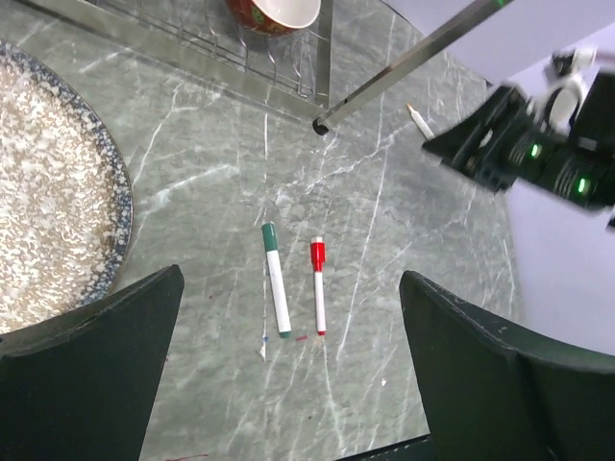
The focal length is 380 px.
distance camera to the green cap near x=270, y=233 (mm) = 410
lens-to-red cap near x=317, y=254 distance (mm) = 442
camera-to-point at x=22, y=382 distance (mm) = 66
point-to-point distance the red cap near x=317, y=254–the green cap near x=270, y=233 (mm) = 66
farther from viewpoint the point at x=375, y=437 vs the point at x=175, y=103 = point at x=375, y=437
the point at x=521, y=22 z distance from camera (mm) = 726
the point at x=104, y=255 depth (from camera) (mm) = 300
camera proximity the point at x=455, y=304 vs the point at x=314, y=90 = point at x=455, y=304
